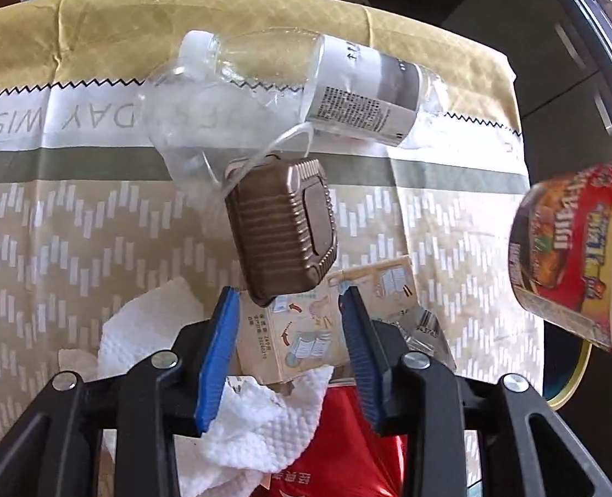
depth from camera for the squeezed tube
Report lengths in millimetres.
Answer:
not in frame
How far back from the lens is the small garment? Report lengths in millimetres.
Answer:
no small garment in view
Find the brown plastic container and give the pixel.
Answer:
<287, 227>
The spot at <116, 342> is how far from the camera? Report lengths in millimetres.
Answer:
about 132 millimetres
